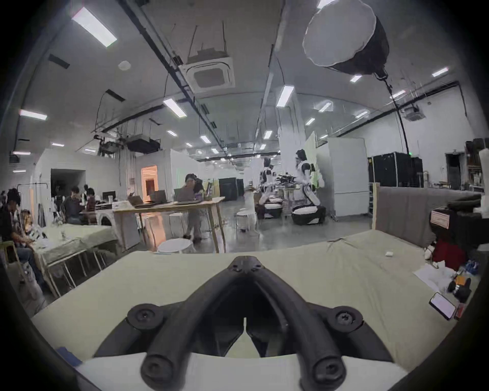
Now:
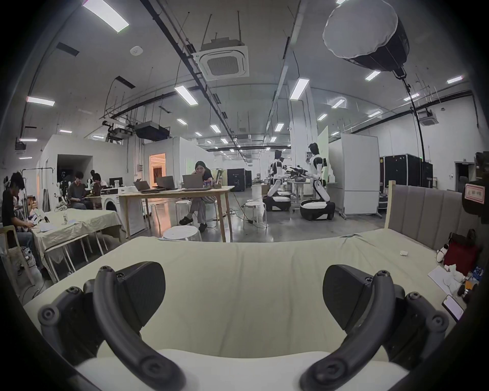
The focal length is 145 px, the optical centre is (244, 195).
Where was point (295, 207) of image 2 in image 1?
[287, 213]
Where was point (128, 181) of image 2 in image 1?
[121, 195]
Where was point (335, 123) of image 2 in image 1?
[323, 127]
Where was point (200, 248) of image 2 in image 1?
[193, 261]
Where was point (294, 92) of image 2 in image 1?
[280, 99]
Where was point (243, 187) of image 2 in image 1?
[235, 196]
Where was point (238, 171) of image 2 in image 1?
[230, 180]
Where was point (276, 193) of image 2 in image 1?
[268, 200]
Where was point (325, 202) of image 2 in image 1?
[315, 207]
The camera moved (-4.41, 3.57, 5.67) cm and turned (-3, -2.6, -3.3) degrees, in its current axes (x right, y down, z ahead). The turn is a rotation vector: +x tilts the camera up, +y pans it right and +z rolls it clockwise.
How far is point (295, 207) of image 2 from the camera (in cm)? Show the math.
Match in image 1: (287, 213)
Lens distortion: small
With the camera's turn undone = (287, 213) rotated by (3, 2.6, 3.3) degrees = (293, 208)
Shift in x = 293 - 295 = -2 px, too small to triangulate
Depth ≈ 359.4 cm
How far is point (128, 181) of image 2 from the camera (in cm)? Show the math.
Match in image 1: (121, 195)
Lens distortion: too large to triangulate
Depth ≈ 567.6 cm
